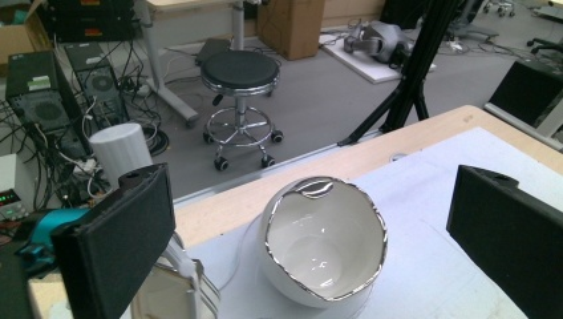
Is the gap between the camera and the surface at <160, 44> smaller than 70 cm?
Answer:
Nope
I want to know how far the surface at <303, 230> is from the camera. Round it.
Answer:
Estimated at 35 cm.
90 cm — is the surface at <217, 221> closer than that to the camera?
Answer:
Yep
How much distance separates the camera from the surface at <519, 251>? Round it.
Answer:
It's roughly 7 cm from the lens.
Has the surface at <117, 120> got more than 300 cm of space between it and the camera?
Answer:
Nope
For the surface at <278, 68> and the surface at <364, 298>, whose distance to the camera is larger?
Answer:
The surface at <278, 68>, by depth.
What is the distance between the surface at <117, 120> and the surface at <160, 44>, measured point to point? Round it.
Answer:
About 47 cm apart.
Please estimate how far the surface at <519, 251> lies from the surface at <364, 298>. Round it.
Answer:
29 cm
